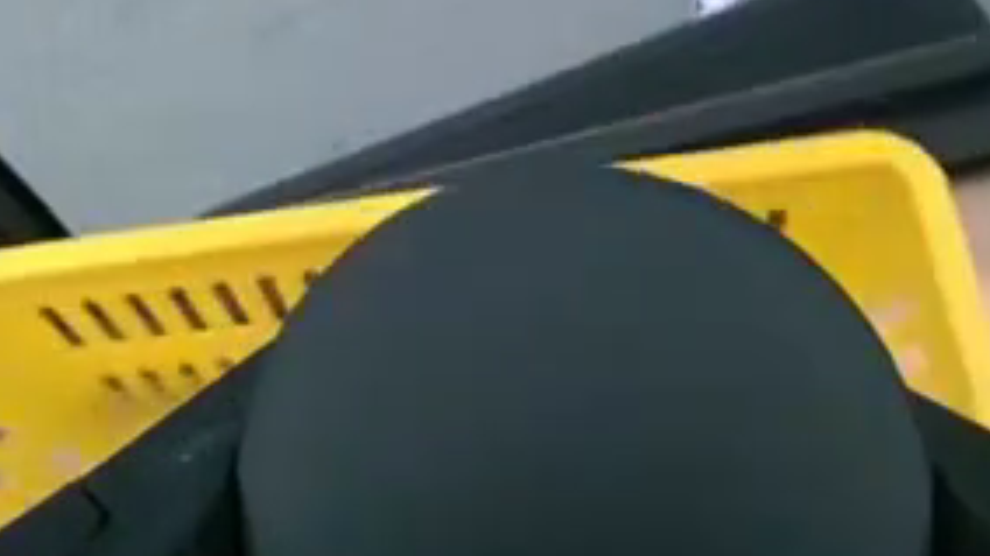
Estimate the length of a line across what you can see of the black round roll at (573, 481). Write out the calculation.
True size ≈ 4.5 cm
Opposite edges: (243, 484), (928, 479)
Size in pixels = √((928 − 243)² + (484 − 479)²) = 685 px
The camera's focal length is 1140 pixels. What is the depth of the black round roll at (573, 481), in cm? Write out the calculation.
Depth = focal length × true size ÷ size in pixels = 1140 × 4.5 ÷ 685 = 7.5 cm
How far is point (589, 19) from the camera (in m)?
1.123
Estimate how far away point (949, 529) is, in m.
0.072
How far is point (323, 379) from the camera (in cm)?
7.8
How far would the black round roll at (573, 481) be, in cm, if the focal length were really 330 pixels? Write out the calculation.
Depth = focal length × true size ÷ size in pixels = 330 × 4.5 ÷ 685 = 2.2 cm
